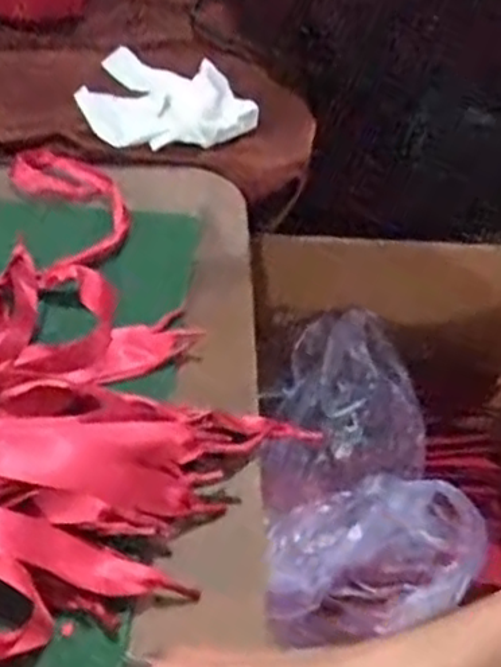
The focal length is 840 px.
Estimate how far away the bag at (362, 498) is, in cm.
68.2
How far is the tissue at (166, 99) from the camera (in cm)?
62.0
